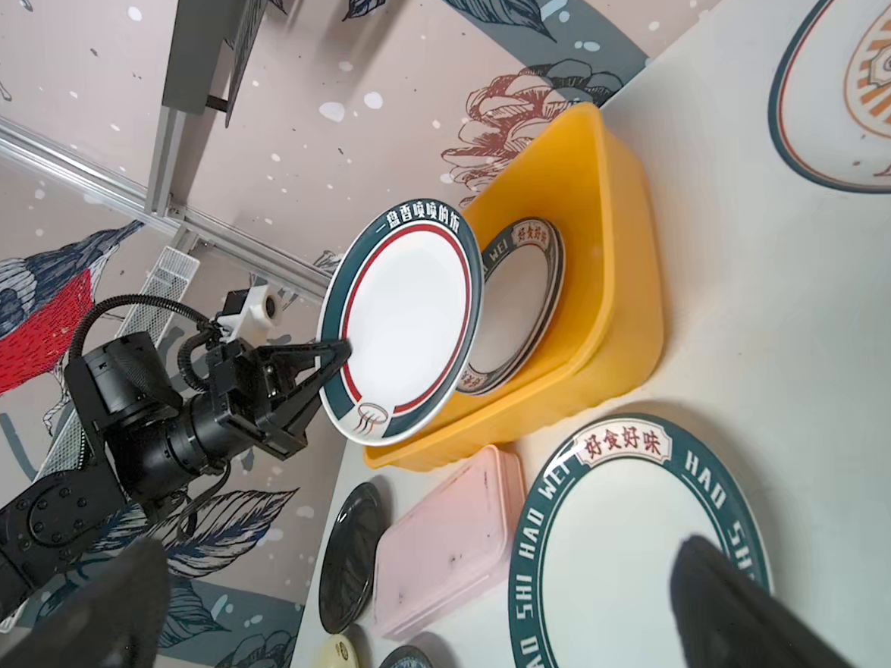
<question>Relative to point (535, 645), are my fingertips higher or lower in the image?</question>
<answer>The fingertips are higher in the image.</answer>
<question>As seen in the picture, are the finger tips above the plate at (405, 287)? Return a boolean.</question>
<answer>False.</answer>
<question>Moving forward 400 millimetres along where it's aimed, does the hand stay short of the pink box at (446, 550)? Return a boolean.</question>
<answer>False</answer>
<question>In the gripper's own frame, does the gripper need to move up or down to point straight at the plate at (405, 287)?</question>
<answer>In the gripper's frame, pointing straight at the plate at (405, 287) requires the gripper to move down.</answer>
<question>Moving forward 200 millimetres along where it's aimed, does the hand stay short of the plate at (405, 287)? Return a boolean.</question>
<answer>True</answer>
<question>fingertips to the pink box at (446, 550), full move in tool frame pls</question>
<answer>It's 24 millimetres right, 293 millimetres down and 215 millimetres forward.</answer>
